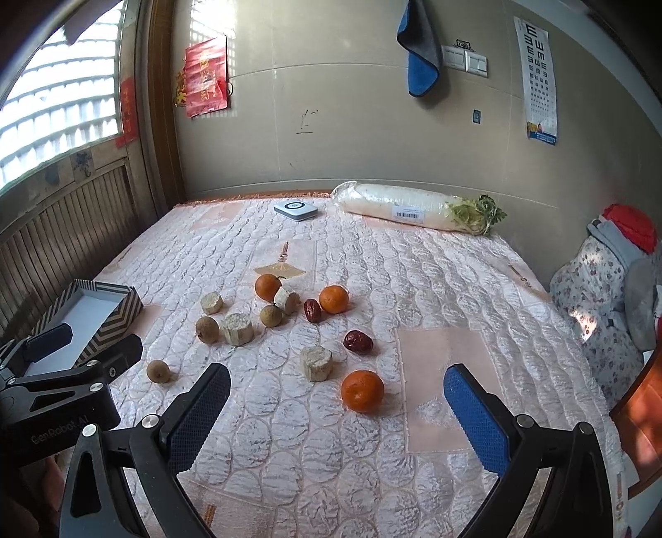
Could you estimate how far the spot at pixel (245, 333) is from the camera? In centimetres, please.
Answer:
About 24.7 cm.
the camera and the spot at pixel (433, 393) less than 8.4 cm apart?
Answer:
No.
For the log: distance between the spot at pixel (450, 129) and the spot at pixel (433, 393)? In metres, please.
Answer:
About 0.812 m.
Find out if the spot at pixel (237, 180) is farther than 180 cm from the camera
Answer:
No.
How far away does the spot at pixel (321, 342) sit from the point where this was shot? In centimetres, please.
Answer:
About 25.3 cm.
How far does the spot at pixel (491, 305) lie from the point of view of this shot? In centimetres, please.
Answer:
About 28.6 cm.
